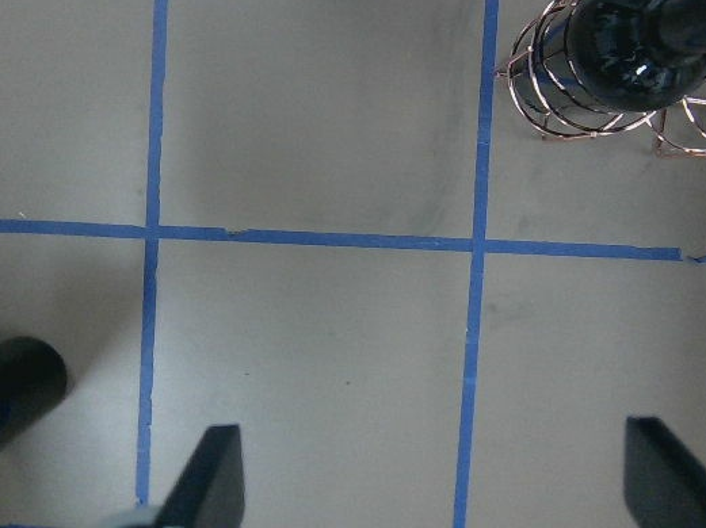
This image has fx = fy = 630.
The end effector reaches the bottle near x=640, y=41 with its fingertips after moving 10.1 cm right, 11.9 cm up and 12.6 cm forward.
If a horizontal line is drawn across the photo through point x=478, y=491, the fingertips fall above it.
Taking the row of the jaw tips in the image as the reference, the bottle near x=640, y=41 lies above it.
